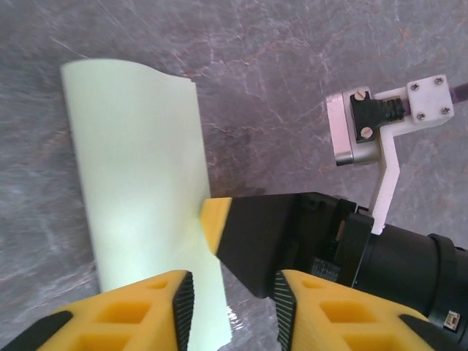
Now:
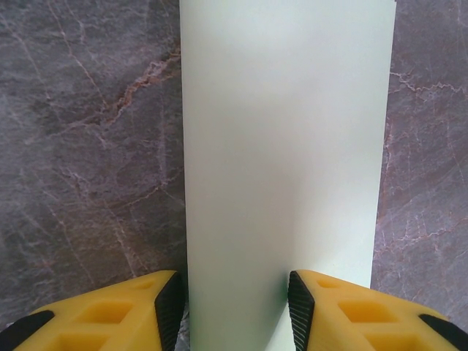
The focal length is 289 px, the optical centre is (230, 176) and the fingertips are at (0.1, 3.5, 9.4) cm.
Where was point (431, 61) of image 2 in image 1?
[233, 115]
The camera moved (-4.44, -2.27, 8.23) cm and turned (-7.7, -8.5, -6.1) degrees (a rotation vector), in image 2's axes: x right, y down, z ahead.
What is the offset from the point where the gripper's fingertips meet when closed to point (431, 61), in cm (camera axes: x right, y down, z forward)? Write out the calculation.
Match in image 1: (233, 115)
Lens distortion: small
Corrected for the turn = (233, 115) rotated by (7.7, 8.5, 6.1) degrees = (286, 75)
Disparity in x = 286 − 431 = -145 px
Pixels from centre = 286 − 230 = 56 px
Depth = (focal length × move right − pixels from centre × move ahead) / disparity = (289 × (-4.44) − 56 × 8.23) / (-145) = (-1283.16 − 460.88) / (-145) = -1744.04 / (-145) = 12.0 cm
Right of the camera = (x − centre x) × depth / focal length = (431 − 230) × 12.0 / 289 = 8.3 cm
Down from the camera = (y − centre y) × depth / focal length = (61 − 176) × 12.0 / 289 = -4.8 cm
Offset = (right, down, depth) − fingertips = (8.3, -4.8, 12.0) − (0.1, 3.5, 9.4) = (8.2, -8.3, 2.6) cm
Would closing now pinch that exact spot? no
